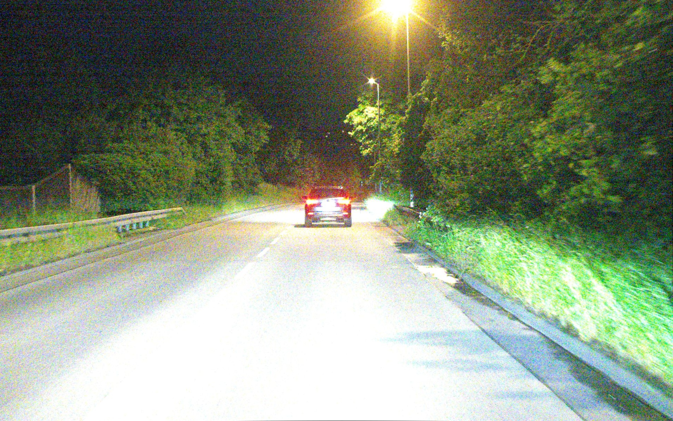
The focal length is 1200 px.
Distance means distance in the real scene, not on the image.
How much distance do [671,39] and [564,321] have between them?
12.7 feet

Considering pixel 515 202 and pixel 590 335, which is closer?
pixel 590 335

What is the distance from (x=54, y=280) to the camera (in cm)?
2010

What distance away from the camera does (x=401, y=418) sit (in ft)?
26.8

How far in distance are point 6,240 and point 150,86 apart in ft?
125

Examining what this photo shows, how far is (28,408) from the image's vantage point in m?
8.54

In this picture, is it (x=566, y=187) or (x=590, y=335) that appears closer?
(x=590, y=335)

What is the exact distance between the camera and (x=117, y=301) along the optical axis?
16436 mm

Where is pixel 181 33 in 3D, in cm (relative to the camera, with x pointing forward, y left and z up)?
(6667, 847, 953)

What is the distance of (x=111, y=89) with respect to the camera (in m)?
58.2

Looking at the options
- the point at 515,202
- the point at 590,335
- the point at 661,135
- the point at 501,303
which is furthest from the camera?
the point at 515,202

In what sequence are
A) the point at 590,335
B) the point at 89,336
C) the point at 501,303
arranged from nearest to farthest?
the point at 590,335 → the point at 89,336 → the point at 501,303

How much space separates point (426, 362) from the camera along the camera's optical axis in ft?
35.2

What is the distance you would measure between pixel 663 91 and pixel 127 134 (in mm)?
43133

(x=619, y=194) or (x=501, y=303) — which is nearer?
(x=619, y=194)

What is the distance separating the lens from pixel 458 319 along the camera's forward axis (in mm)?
14188

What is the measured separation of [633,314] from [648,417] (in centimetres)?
164

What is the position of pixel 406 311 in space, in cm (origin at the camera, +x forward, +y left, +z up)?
(1520, -92, -132)

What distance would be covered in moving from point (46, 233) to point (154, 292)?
6754 mm

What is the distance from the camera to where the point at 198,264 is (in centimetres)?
2400

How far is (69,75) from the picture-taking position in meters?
48.6

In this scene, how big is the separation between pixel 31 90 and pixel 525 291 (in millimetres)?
34767

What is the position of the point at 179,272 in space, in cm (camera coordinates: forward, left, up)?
(2199, 282, -121)
